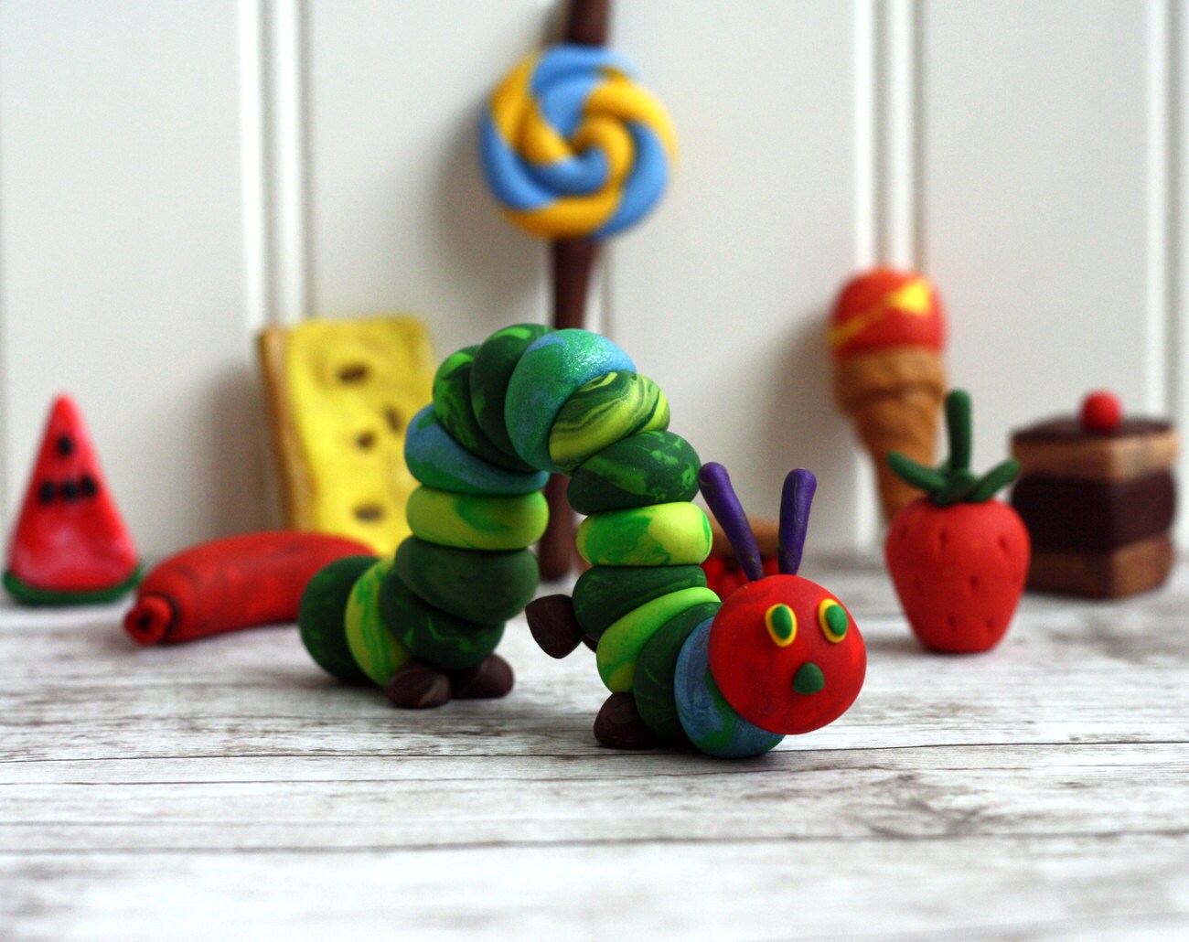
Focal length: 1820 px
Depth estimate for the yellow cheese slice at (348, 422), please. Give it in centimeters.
Approx. 27.3 centimetres
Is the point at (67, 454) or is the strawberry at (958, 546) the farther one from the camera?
The point at (67, 454)
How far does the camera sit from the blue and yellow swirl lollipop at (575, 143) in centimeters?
Approx. 27.0 centimetres
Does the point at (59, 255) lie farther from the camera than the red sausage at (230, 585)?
Yep
